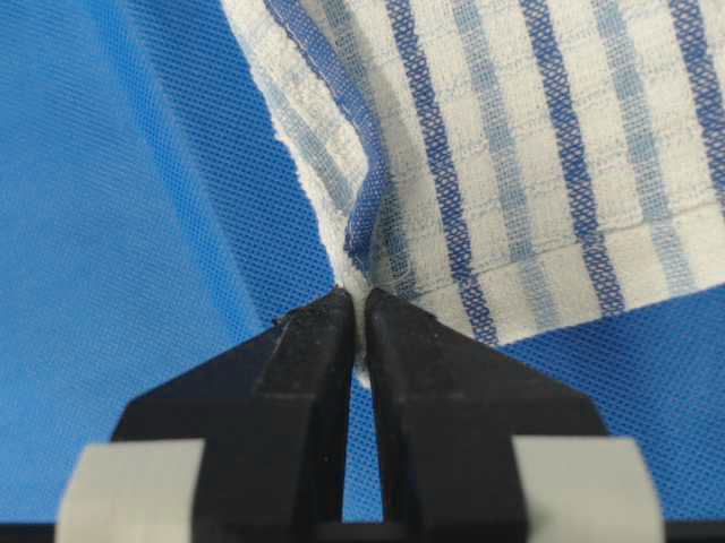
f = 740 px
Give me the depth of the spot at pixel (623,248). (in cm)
Roughly 15.5 cm.

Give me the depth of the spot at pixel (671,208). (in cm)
Roughly 15.1 cm.

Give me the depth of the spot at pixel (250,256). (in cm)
Roughly 17.7 cm.

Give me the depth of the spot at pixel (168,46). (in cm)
Roughly 17.6 cm.

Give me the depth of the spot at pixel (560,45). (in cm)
Roughly 16.7 cm.

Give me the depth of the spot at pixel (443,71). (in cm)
Roughly 16.9 cm.

